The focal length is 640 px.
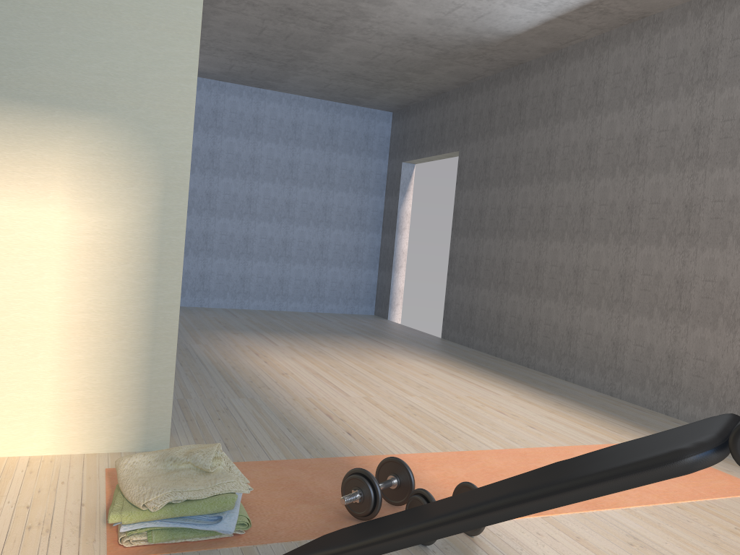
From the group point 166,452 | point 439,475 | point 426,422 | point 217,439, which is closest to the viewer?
point 166,452

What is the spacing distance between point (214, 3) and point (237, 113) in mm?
2771

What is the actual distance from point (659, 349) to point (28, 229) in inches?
151

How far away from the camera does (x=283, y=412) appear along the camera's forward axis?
3.48 meters

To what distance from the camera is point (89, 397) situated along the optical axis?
2583 millimetres

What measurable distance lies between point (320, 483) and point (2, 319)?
1.37m

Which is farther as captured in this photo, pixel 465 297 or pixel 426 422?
pixel 465 297

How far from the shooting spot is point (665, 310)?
4.31 meters

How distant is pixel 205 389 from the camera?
12.5ft

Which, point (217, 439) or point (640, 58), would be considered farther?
point (640, 58)

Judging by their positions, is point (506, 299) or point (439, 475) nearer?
point (439, 475)

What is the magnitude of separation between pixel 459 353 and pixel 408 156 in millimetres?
3037

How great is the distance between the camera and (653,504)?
8.52ft

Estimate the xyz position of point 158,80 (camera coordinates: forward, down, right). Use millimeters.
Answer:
(2589, -796, -854)

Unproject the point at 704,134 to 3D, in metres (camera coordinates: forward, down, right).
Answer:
(4.12, -0.92, 2.15)

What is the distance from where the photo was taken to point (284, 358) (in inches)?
198

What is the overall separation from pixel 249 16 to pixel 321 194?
127 inches

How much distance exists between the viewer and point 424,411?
3.77 metres

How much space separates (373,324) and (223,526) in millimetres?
5883

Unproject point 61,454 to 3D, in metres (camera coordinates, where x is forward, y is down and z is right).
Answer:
(2.56, 0.71, -1.23)

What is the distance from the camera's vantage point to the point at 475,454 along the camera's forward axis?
9.94ft

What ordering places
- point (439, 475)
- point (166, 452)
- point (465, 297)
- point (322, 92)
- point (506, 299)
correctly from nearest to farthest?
point (166, 452) → point (439, 475) → point (506, 299) → point (465, 297) → point (322, 92)

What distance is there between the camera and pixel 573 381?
5.09m
